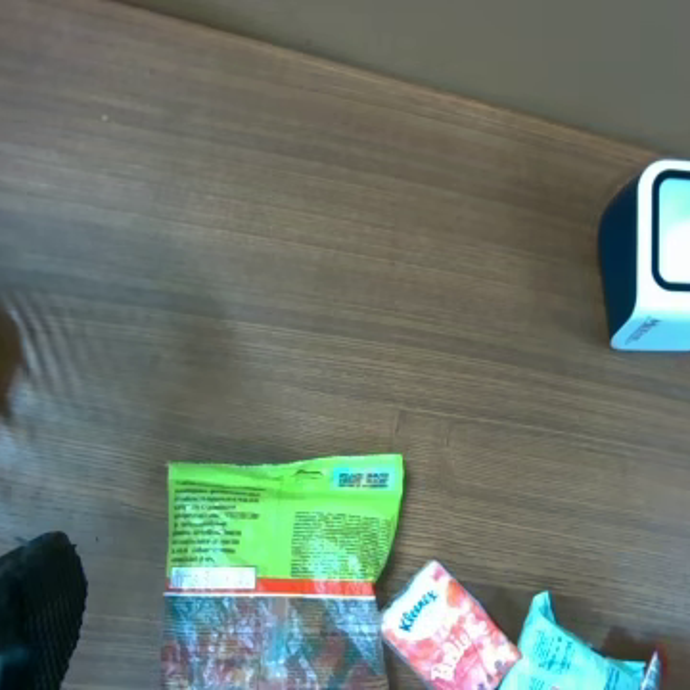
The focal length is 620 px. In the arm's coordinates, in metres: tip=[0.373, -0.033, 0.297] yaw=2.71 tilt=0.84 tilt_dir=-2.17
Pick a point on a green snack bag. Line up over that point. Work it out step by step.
Green snack bag: pixel (282, 528)
Spot straight below the gripper: (301, 580)
Offset right in the picture: about -0.012 m
Offset up in the picture: about 0.029 m
Picture right, in the arm's axes = (cos(yaw), sin(yaw)) = (cos(2.71), sin(2.71)) = (-0.908, 0.418)
Picture up, in the arm's axes = (-sin(yaw), cos(yaw)) = (-0.418, -0.908)
Move = offset right * picture right + offset up * picture up = -0.012 * (-0.908, 0.418) + 0.029 * (-0.418, -0.908) = (-0.001, -0.031) m
Target = tip + move = (0.373, -0.033) + (-0.001, -0.031) = (0.372, -0.064) m
Distance to move = sqrt((-0.001)^2 + (-0.031)^2) = 0.031 m
Lined up already (within 0.02 m)? 0.031 >= 0.02, so no
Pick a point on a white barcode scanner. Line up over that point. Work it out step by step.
White barcode scanner: pixel (673, 223)
Spot straight below the gripper: (301, 580)
Offset right in the picture: about 0.239 m
Offset up in the picture: about 0.233 m
Picture right, in the arm's axes = (cos(yaw), sin(yaw)) = (cos(2.71), sin(2.71)) = (-0.908, 0.418)
Picture up, in the arm's axes = (-sin(yaw), cos(yaw)) = (-0.418, -0.908)
Move = offset right * picture right + offset up * picture up = 0.239 * (-0.908, 0.418) + 0.233 * (-0.418, -0.908) = (-0.314, -0.112) m
Target = tip + move = (0.373, -0.033) + (-0.314, -0.112) = (0.059, -0.145) m
Distance to move = sqrt((-0.314)^2 + (-0.112)^2) = 0.333 m
Lined up already (within 0.02 m)? 0.333 >= 0.02, so no
